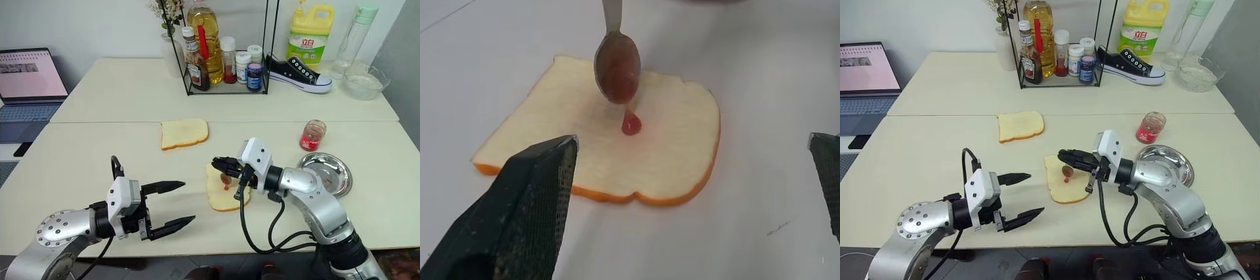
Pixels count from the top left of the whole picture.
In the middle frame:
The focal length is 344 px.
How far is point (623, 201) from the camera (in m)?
0.183
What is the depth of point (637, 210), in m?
0.181
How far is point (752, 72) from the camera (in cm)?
26.4
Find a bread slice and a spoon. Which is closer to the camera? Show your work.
Bread slice: pixel (666, 140), depth ≈ 20.7 cm
Spoon: pixel (617, 65), depth ≈ 17.6 cm
Comparison: 17.6 < 20.7
Closer: spoon
